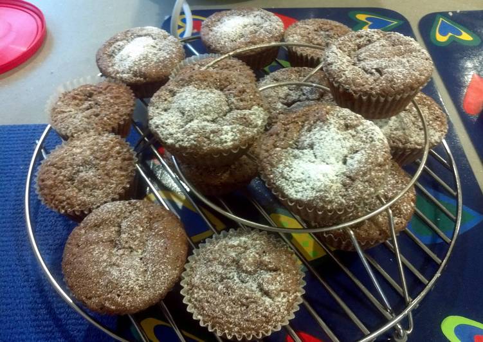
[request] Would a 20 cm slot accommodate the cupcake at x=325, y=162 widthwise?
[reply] yep
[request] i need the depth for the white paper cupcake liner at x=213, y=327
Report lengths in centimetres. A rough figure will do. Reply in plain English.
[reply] The z-distance from the camera to the white paper cupcake liner at x=213, y=327 is 31 cm.
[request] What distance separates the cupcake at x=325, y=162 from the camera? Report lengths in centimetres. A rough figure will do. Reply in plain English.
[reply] The camera sees the cupcake at x=325, y=162 at a depth of 32 cm.
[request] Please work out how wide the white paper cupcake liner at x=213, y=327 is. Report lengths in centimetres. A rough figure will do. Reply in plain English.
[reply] Side to side, the width of the white paper cupcake liner at x=213, y=327 is about 7 cm.
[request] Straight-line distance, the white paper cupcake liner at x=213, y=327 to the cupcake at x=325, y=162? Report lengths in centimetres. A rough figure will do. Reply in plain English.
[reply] The direct distance between the white paper cupcake liner at x=213, y=327 and the cupcake at x=325, y=162 works out to 11 cm.
